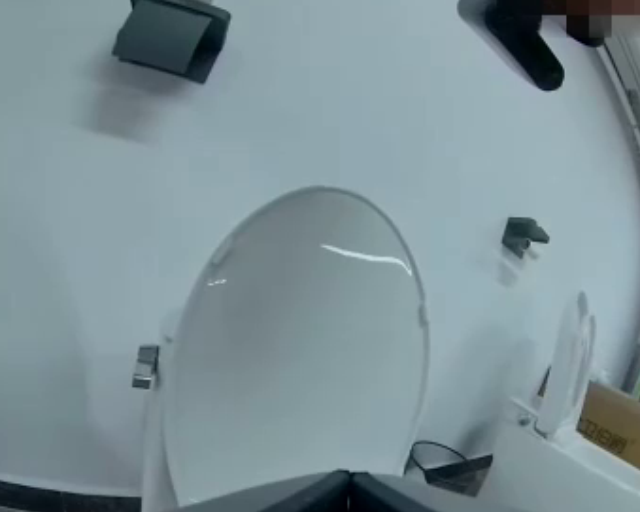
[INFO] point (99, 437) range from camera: 0.449m.
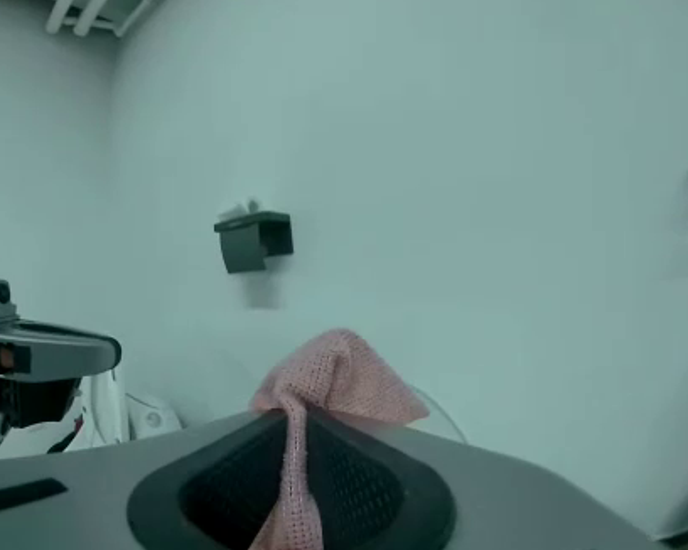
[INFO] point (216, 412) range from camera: 0.792m.
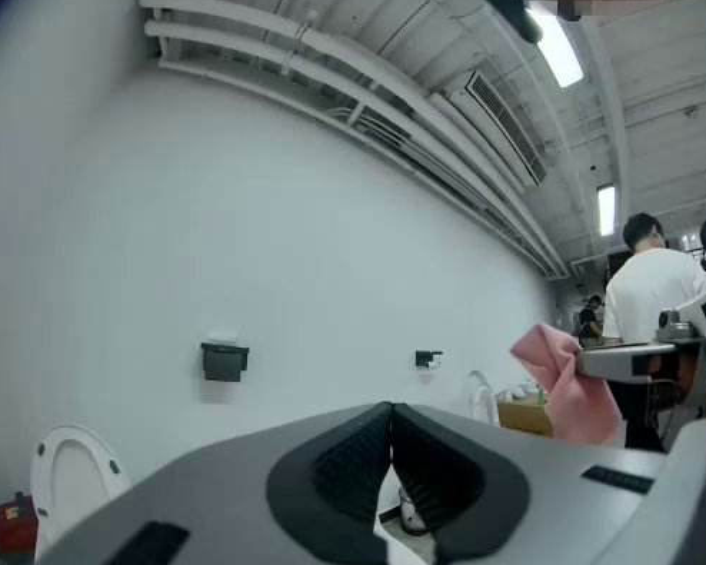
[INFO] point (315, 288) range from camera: 1.076m.
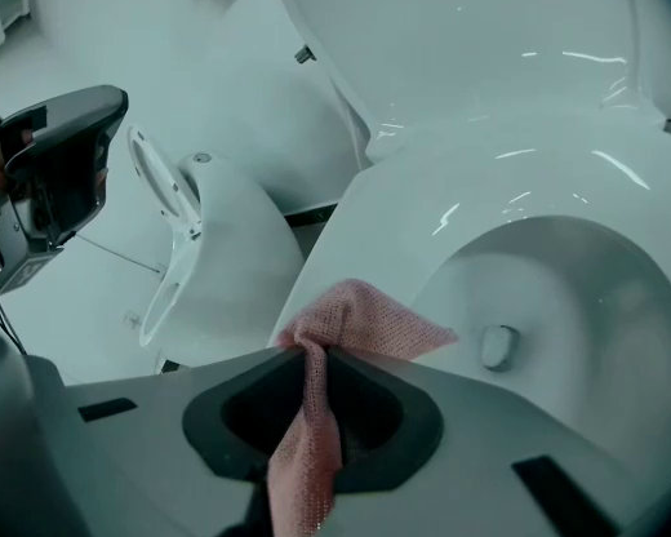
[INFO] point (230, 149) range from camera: 0.687m.
